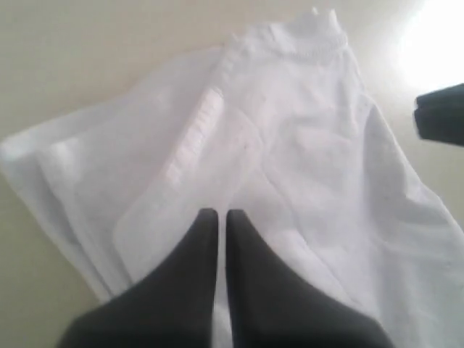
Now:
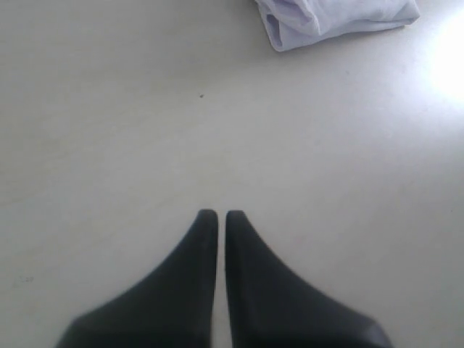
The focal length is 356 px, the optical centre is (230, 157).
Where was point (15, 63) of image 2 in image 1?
out of view
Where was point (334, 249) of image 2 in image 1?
out of view
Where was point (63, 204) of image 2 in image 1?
out of view
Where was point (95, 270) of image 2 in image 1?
out of view
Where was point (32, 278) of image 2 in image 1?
out of view
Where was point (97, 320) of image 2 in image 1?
on the gripper
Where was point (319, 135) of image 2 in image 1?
[374, 260]
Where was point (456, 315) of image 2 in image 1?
out of view
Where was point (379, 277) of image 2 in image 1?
out of view
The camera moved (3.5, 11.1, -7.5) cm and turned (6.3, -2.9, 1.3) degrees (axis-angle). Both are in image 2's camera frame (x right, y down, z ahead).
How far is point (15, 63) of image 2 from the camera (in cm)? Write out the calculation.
In image 1: out of view, so can't triangulate
Estimated depth ≈ 23.0 cm
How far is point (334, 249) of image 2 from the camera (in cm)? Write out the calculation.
In image 1: out of view, so can't triangulate
Estimated depth ≈ 26.6 cm
